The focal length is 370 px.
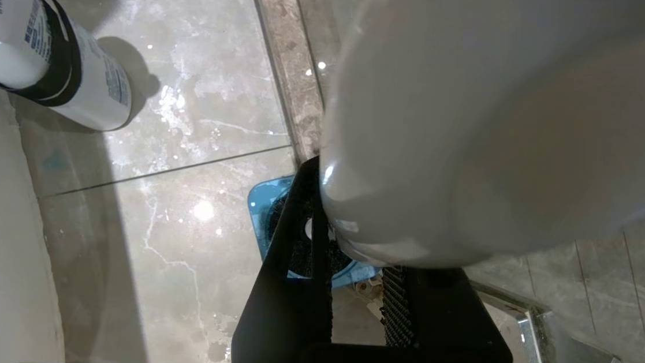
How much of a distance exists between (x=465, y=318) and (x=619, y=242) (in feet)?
1.980

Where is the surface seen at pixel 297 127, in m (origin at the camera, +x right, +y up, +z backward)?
(-0.029, 0.064, -0.437)

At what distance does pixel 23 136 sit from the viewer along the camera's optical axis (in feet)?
1.446

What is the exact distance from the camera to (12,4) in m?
0.236

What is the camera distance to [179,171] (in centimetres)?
46.2

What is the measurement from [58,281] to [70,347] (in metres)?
0.081

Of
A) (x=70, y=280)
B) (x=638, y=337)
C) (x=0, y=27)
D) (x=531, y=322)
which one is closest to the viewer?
(x=531, y=322)

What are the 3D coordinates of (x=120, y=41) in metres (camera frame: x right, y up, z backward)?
(-0.256, 0.177, -0.466)

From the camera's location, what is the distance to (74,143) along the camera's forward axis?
449 millimetres

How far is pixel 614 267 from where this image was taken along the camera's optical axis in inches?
20.74

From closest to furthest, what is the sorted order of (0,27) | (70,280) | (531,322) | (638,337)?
1. (531,322)
2. (0,27)
3. (70,280)
4. (638,337)

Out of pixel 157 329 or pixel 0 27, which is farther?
pixel 157 329

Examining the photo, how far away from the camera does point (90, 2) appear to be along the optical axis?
0.465 metres

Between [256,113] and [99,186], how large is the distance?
21.4 cm

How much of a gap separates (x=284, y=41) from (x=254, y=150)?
5.36 inches

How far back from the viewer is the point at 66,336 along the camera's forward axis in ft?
1.425

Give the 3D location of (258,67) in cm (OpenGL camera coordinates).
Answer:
(-8.2, 14.7, -47.9)

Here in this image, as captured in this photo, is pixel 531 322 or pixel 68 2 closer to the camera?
pixel 531 322

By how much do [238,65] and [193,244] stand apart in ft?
0.769

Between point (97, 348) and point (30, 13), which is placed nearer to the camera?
point (30, 13)

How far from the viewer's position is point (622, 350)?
520 mm

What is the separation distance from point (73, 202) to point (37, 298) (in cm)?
11.3

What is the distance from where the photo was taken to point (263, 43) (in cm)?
48.3
